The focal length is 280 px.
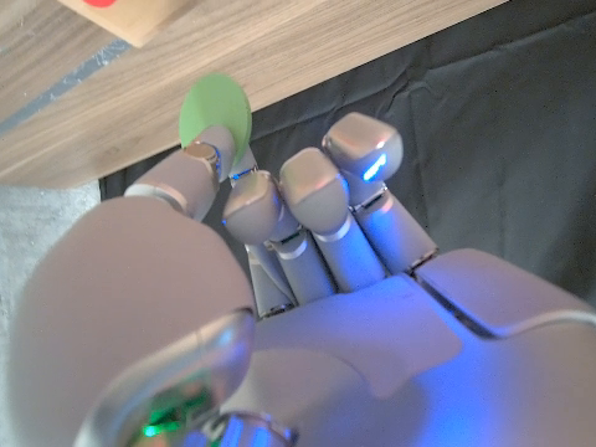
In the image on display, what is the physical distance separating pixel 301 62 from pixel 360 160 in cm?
42.1

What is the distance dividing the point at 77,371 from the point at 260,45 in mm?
419

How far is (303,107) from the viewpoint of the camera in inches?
20.89

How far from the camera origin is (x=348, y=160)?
3.13 inches

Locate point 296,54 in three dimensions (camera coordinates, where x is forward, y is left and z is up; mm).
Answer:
(415, 4, 230)

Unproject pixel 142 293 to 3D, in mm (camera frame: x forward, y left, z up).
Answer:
(46, 27, -11)

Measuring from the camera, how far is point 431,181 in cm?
47.3

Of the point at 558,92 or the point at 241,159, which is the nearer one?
the point at 241,159

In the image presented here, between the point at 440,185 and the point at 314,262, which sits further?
the point at 440,185

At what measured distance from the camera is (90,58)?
0.323 metres

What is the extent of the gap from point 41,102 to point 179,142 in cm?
24.5

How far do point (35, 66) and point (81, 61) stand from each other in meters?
0.050

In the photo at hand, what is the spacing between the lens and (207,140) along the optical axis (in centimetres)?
10.7

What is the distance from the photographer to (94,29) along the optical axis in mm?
289

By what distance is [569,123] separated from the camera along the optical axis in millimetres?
422

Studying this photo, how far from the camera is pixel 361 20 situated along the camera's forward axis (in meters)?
0.386

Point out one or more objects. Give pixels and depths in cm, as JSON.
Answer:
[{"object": "green disc", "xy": [215, 112], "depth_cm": 12.6}]

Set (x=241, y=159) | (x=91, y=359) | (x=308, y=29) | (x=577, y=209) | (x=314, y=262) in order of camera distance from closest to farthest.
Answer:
(x=91, y=359)
(x=314, y=262)
(x=241, y=159)
(x=308, y=29)
(x=577, y=209)
